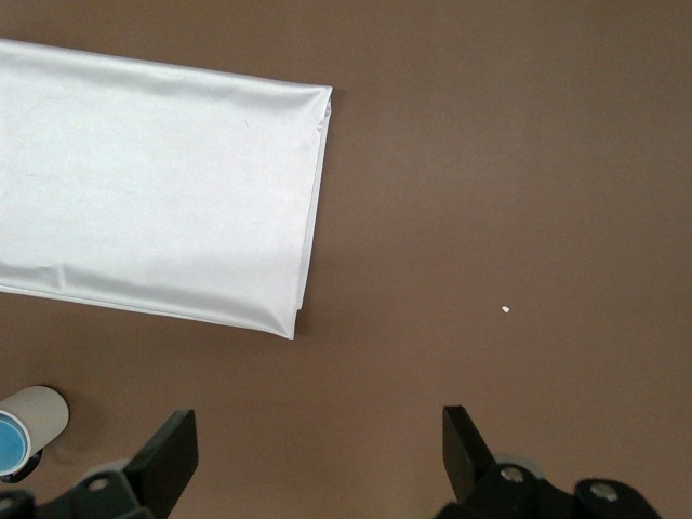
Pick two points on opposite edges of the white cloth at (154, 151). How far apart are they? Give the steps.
Actual size ≈ 34.7 cm
Opposite edges: (132, 309), (167, 65)
Size in pixels = √((167 - 132)² + (309 - 65)²) = 246 px
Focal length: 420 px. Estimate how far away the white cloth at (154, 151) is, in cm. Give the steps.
Depth = focal length × actual size / size in pixels = 420 × 34.7 / 246 = 59.2 cm
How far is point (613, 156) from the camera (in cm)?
56.0
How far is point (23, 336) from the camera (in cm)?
62.4
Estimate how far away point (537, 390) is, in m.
0.602
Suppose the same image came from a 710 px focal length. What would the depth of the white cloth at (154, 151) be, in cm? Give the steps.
Depth = focal length × actual size / size in pixels = 710 × 34.7 / 246 = 100.2 cm
